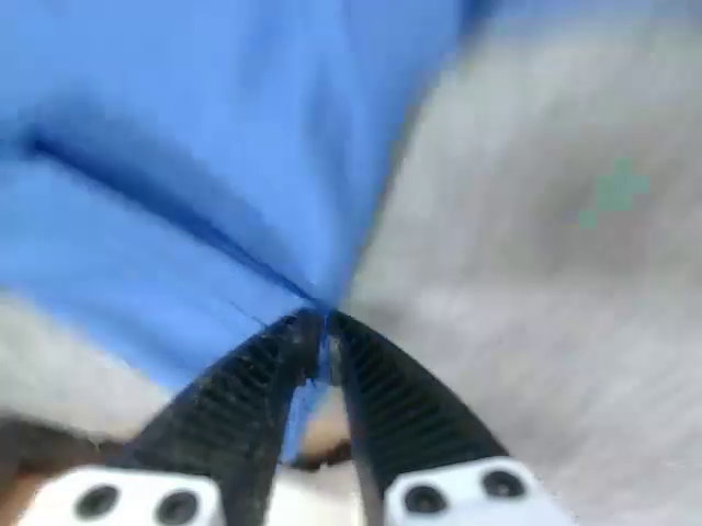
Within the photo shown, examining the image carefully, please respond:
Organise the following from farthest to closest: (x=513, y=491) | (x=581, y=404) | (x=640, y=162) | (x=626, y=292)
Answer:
(x=581, y=404) > (x=626, y=292) > (x=640, y=162) > (x=513, y=491)

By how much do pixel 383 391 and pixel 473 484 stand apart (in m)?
0.03

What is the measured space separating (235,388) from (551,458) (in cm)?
12.5

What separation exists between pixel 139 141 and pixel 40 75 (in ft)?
0.09

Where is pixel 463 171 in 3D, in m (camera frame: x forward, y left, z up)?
(0.114, -0.027, 0.020)

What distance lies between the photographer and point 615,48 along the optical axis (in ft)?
0.30

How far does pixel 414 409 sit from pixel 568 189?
0.06 m

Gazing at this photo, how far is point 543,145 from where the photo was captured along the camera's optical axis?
10.6cm

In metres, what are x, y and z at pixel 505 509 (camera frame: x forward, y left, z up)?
(0.070, -0.022, -0.036)

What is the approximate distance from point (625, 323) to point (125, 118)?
0.14 metres

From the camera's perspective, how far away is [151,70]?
0.12 metres

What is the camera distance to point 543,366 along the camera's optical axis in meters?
0.15

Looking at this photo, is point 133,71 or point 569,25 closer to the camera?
point 569,25

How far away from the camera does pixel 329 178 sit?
0.13 metres

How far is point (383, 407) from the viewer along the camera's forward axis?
0.10 m

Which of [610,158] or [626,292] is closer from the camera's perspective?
[610,158]

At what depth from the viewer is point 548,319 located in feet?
0.44

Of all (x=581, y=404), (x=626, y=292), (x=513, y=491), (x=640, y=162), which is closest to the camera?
(x=513, y=491)

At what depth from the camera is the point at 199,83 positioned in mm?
120

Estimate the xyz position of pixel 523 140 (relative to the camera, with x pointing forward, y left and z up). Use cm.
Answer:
(10.7, -3.8, 2.5)

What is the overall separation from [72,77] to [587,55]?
11.7 centimetres

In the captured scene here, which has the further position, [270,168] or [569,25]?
[270,168]

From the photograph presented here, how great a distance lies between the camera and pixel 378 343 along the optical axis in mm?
117
